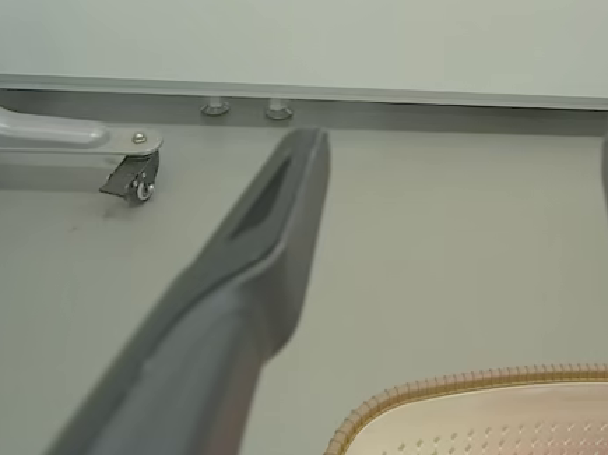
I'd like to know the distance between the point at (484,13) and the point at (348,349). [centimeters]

44.2 cm

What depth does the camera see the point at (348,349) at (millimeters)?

698 mm

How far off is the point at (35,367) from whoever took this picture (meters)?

0.699 m

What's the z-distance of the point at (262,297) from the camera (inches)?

3.5 in

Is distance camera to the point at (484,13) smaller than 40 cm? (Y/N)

N

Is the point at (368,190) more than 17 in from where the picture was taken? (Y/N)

Y

